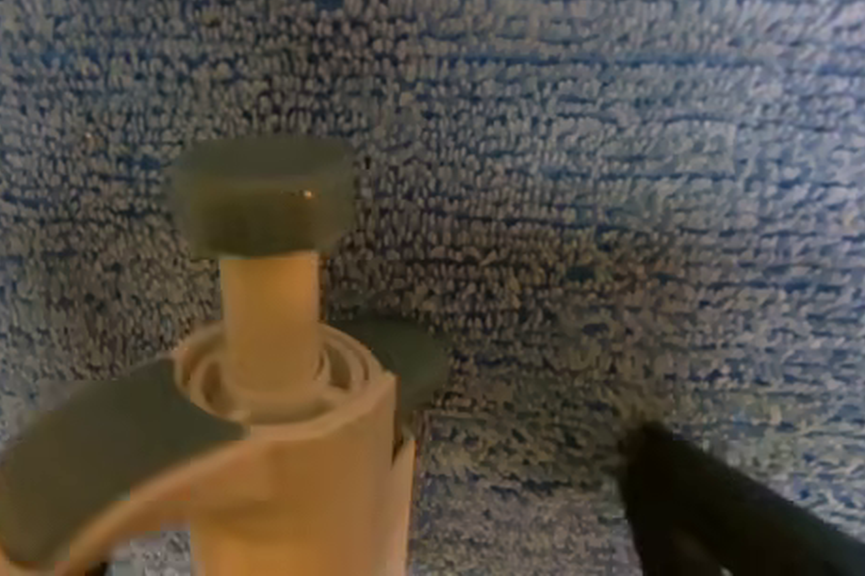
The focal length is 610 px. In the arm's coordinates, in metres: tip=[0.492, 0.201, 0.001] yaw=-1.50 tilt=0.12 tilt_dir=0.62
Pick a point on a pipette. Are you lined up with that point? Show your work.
Pipette: pixel (274, 447)
Spot straight below the gripper: (359, 465)
Error right in the image ≈ -0.005 m
Error up in the image ≈ 0.024 m
Image right, in the arm's axes = (cos(yaw), sin(yaw)) = (cos(-1.50), sin(-1.50)) = (0.071, -0.997)
Image up, in the arm's axes = (-sin(yaw), cos(yaw)) = (0.997, 0.071)
Move = error right · image right + error up · image up = -0.005 · (0.071, -0.997) + 0.024 · (0.997, 0.071) = (0.024, 0.007) m
Goal = tip + move = (0.492, 0.201) + (0.024, 0.007) = (0.516, 0.208) m
Length of the move = √(0.024² + 0.007²) = 0.025 m
Lined up (within 0.02 m)? 0.025 ≥ 0.02, so no
